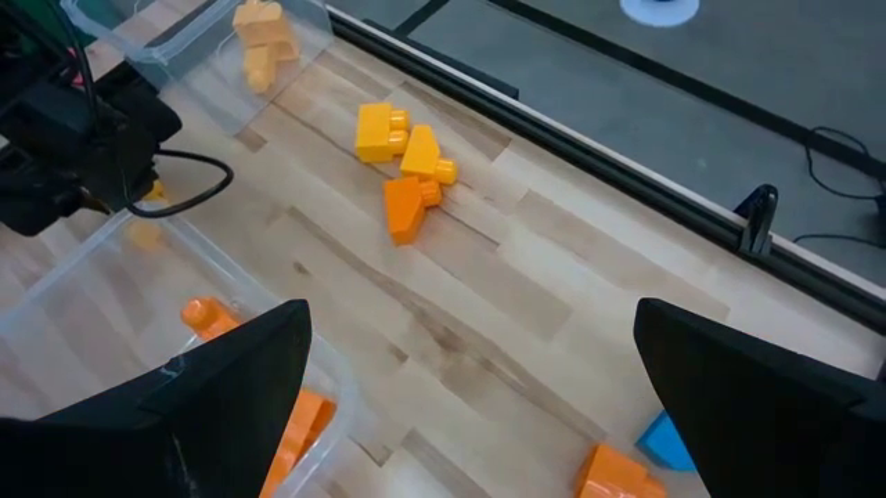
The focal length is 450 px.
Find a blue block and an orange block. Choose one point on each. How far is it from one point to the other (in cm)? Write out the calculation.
Blue block: pixel (659, 443), depth ≈ 34.4 cm
Orange block: pixel (413, 194), depth ≈ 46.9 cm
Difference in the image plane ≈ 28.5 cm
Depth difference = 46.9 - 34.4 = 12.5 cm
Total distance = √(difference in the image plane² + depth difference²) = √(28.5² + 12.5²) = 31.1 cm
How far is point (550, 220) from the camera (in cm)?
47.3
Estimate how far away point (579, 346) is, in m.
0.413
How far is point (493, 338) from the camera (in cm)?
42.5
